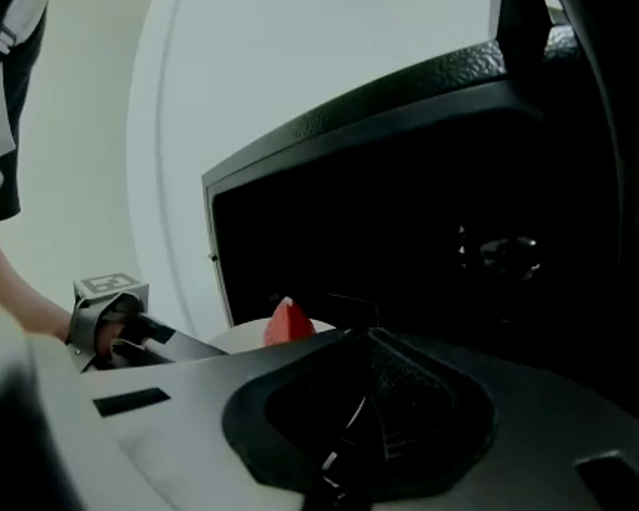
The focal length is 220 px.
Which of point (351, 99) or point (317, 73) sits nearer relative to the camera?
point (351, 99)

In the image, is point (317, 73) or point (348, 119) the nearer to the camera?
point (348, 119)

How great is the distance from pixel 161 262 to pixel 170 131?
1.303 feet

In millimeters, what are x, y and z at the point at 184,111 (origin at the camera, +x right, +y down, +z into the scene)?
(-450, -428, 589)

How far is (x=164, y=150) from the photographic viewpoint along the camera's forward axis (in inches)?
23.46

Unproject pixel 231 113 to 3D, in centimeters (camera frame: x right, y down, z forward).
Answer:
(-30.1, -43.9, 62.6)

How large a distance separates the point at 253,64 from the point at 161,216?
57.9cm

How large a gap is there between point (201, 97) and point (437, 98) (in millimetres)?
802

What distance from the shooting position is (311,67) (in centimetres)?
65.3

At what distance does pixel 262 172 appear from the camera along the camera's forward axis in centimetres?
18.9

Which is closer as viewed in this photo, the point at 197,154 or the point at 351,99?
the point at 351,99

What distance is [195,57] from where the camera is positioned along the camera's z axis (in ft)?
1.83

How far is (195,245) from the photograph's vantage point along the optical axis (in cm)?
66.1

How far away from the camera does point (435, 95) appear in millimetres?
78

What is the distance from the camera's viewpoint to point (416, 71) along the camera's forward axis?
7.8 centimetres

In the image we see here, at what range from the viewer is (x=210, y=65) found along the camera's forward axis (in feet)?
1.90

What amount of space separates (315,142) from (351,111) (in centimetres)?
3.5
